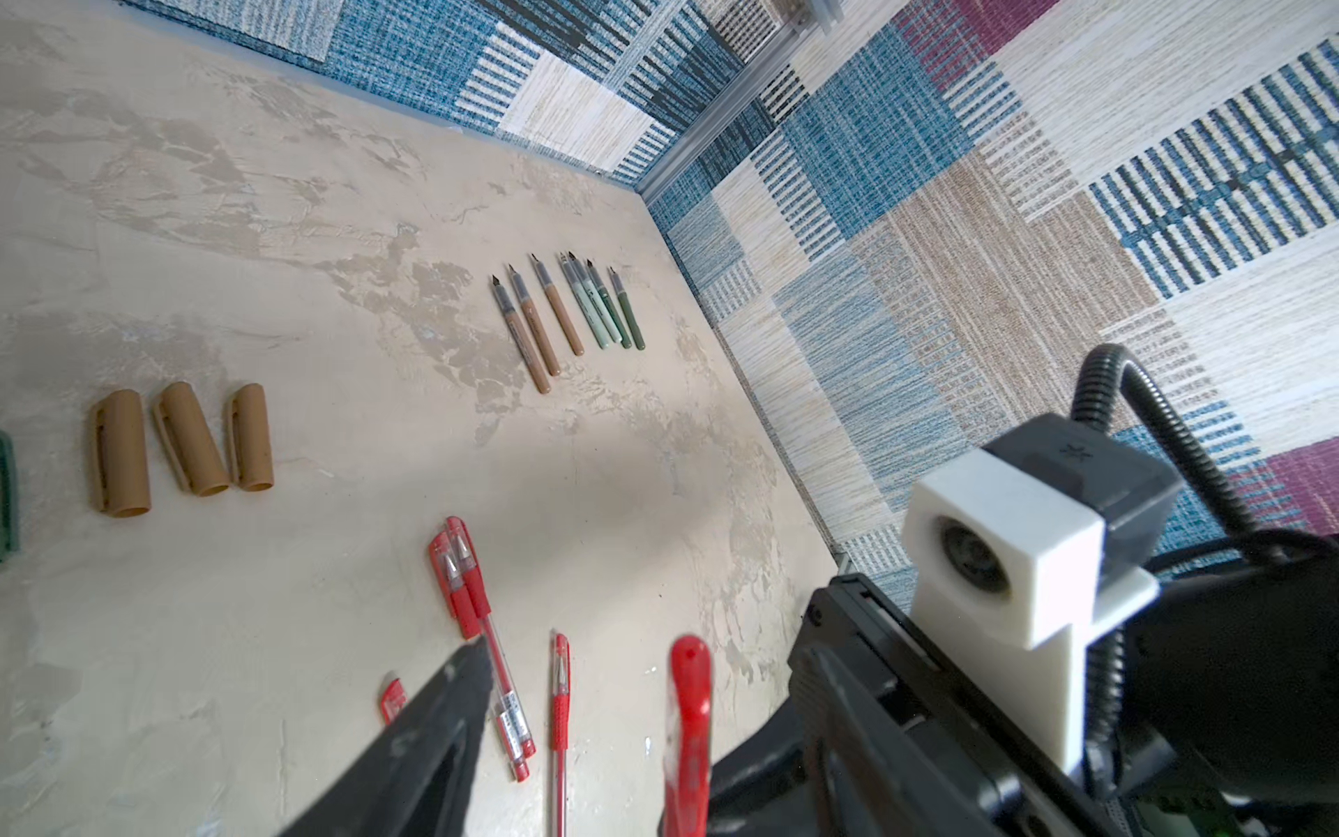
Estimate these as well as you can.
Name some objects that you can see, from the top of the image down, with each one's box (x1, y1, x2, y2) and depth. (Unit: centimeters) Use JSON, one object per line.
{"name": "patchwork rug", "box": [650, 0, 1339, 602], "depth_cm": 70.6}
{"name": "patchwork rug", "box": [127, 0, 781, 186], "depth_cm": 66.2}
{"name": "brown pen cap", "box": [152, 382, 229, 497], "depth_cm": 23.8}
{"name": "brown pen cap", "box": [225, 383, 274, 492], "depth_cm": 26.0}
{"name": "brown pen cap", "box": [90, 389, 151, 518], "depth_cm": 21.6}

